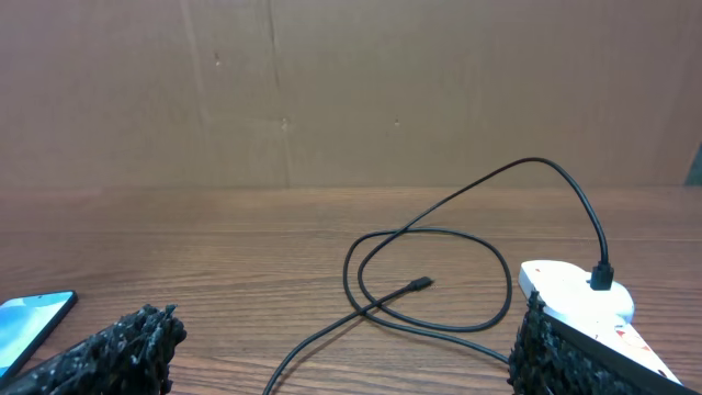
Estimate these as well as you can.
How far is the black plug at <603, 270> from where the picture was taken?
[a] 53.3 centimeters [b] 28.0 centimeters

b

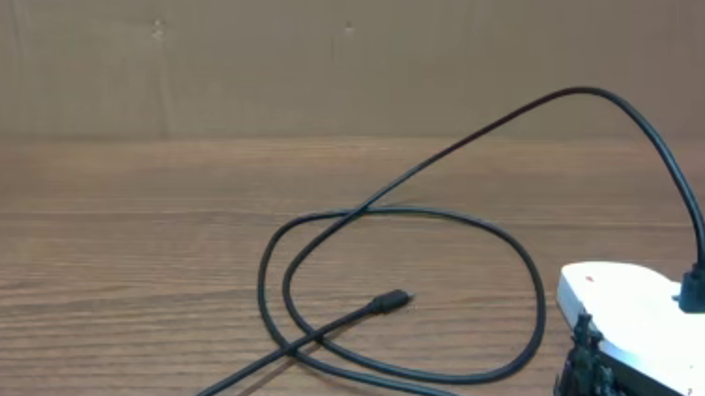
How far is the black plug at <702, 282> from where the picture was taken?
[a] 28.0 centimeters [b] 91.0 centimeters [c] 50.5 centimeters

a

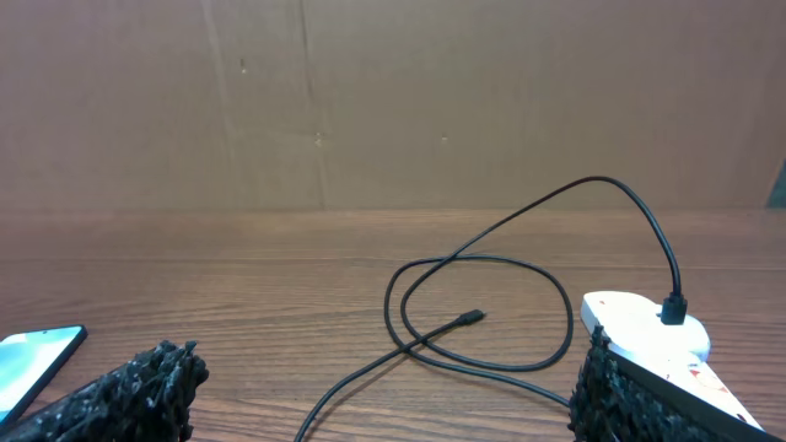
How far is the phone from where the picture was taken?
[a] 100.8 centimeters [b] 22.2 centimeters [c] 36.7 centimeters [d] 60.8 centimeters

c

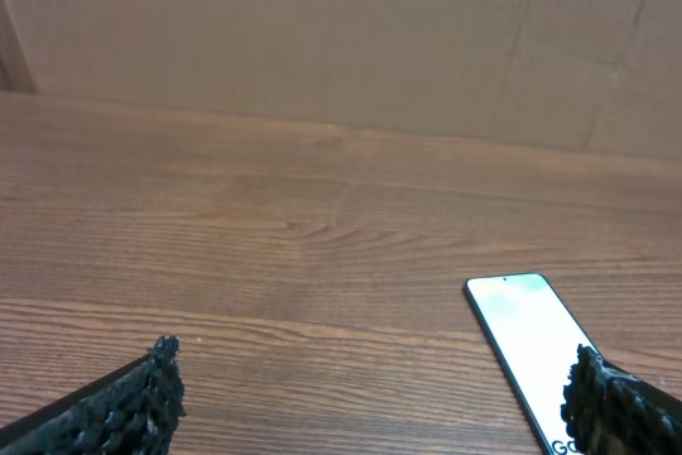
How far is the phone from where the picture was taken?
[a] 5.3 centimeters [b] 30.7 centimeters [c] 9.5 centimeters [d] 17.1 centimeters

b

